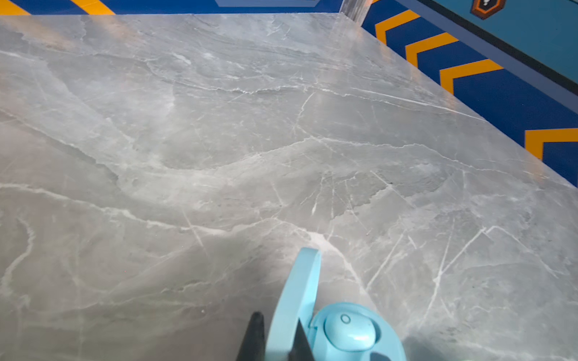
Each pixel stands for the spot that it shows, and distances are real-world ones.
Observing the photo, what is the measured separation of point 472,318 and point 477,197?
5.26 inches

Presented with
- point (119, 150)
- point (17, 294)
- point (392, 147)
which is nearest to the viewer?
point (17, 294)

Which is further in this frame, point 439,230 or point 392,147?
point 392,147

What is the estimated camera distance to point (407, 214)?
0.224m

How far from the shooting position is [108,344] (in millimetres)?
112

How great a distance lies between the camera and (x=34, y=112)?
174 mm

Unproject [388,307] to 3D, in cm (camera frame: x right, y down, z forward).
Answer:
(6.7, 8.1, 16.7)

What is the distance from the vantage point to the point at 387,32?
0.527 meters

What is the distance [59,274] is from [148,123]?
0.392 feet

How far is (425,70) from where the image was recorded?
0.497 m

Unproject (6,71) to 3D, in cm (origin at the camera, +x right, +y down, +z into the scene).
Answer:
(-23.0, -8.3, 18.8)

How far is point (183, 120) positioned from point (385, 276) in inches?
7.99

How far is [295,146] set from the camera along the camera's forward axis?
9.26 inches

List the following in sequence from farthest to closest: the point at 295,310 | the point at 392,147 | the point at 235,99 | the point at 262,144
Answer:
the point at 392,147, the point at 235,99, the point at 262,144, the point at 295,310

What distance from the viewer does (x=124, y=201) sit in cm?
15.5

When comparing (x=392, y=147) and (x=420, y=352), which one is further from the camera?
(x=392, y=147)

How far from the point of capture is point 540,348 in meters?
0.184

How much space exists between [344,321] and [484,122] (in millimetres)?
414

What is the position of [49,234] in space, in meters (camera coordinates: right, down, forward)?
(-0.137, 0.029, 0.131)

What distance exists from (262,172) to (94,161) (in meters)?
0.121

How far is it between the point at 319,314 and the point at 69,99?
0.788ft

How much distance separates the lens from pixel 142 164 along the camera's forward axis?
175 mm

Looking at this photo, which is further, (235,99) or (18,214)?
(235,99)
